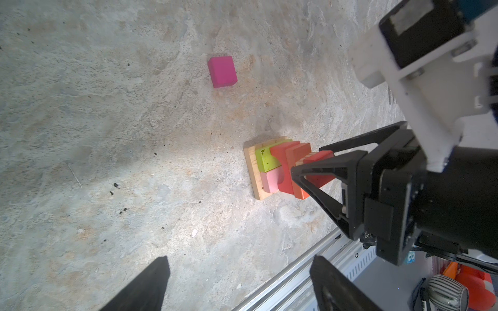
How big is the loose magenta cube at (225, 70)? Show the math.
Real size ≈ 3.3 cm
Endpoints: (209, 74), (235, 68)
Size in pixels = √((235 - 209)² + (74 - 68)²) = 27 px
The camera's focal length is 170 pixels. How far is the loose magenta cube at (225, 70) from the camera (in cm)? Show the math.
Depth = focal length · real size / size in pixels = 170 · 3.3 / 27 = 20.8 cm
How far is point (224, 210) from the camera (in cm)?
24.5
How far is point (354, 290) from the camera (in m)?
0.067
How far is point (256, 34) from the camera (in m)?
0.257
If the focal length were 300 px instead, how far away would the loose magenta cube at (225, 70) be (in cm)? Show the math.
Depth = focal length · real size / size in pixels = 300 · 3.3 / 27 = 36.7 cm
